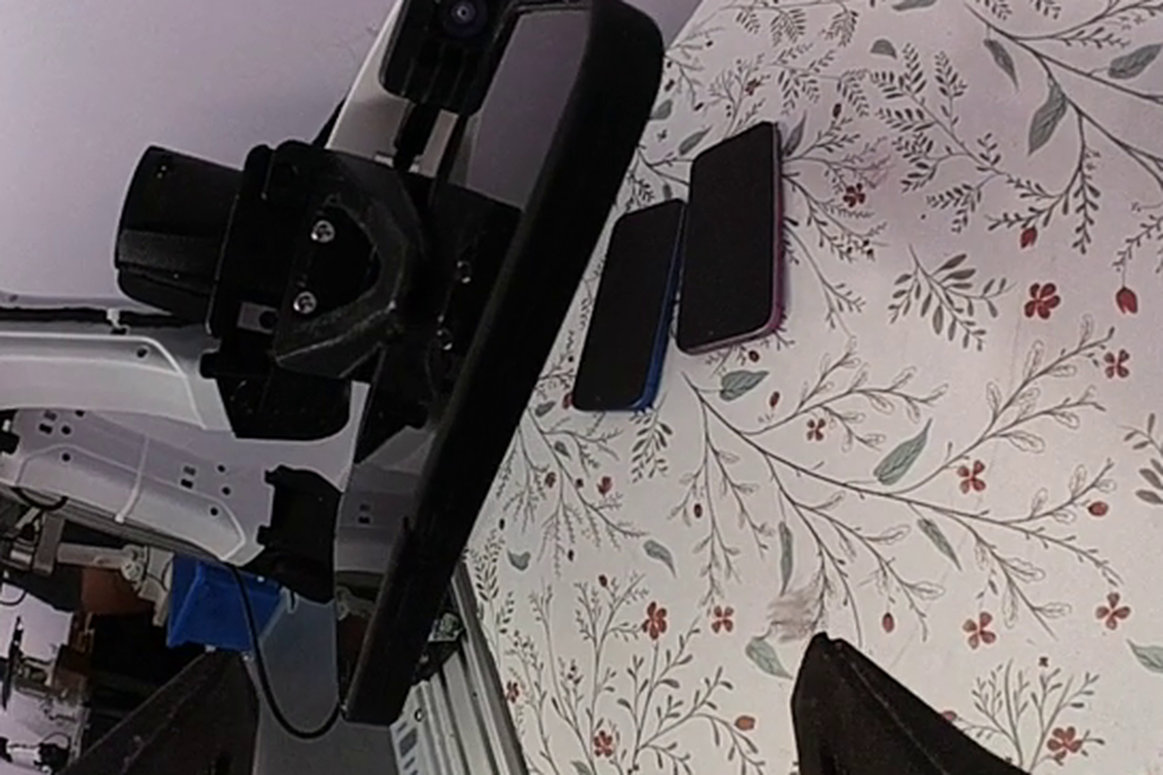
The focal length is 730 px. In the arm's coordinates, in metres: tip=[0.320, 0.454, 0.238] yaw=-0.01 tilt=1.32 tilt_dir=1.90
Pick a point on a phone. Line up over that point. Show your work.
Phone: pixel (633, 301)
Going straight down, the gripper lands at: (1010, 703)
Offset right in the image ≈ -0.143 m
Offset up in the image ≈ 0.294 m
Image right, in the arm's axes = (cos(yaw), sin(yaw)) = (cos(-0.01), sin(-0.01)) = (1.000, -0.010)
Image up, in the arm's axes = (-sin(yaw), cos(yaw)) = (0.010, 1.000)
Move = offset right · image right + offset up · image up = -0.143 · (1.000, -0.010) + 0.294 · (0.010, 1.000) = (-0.140, 0.295) m
Target = tip + move = (0.320, 0.454) + (-0.140, 0.295) = (0.180, 0.749) m
Length of the move = √((-0.140)² + 0.295²) = 0.327 m
Already lined up (within 0.02 m)? 0.327 ≥ 0.02, so no
